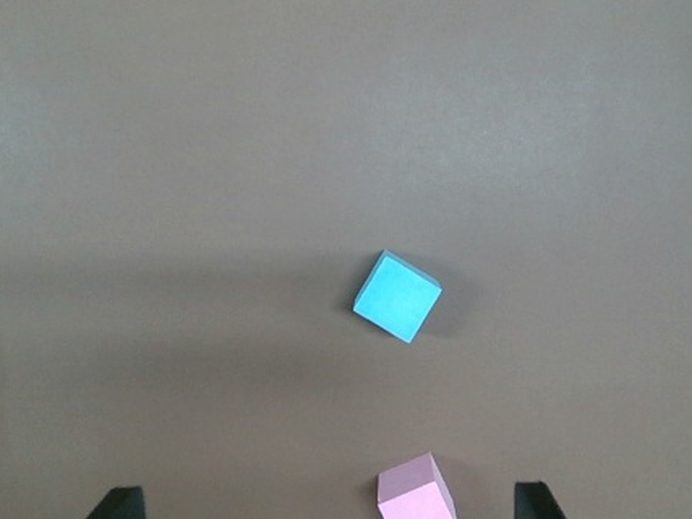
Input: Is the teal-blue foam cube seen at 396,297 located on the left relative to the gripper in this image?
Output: No.
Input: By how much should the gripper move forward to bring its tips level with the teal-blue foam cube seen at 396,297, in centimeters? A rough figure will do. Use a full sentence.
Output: Depth-wise, along the approach, the teal-blue foam cube seen at 396,297 lies in front of the fingers by 41cm.
